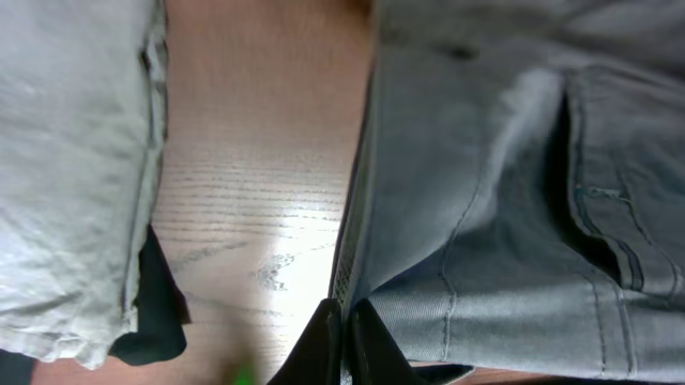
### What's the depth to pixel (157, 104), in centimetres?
22.7 centimetres

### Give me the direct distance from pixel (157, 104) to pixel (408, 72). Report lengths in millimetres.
172 millimetres

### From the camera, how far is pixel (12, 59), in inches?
7.5 inches

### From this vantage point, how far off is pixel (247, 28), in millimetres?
232 millimetres

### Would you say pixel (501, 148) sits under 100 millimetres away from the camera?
No

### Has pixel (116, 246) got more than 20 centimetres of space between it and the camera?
Yes

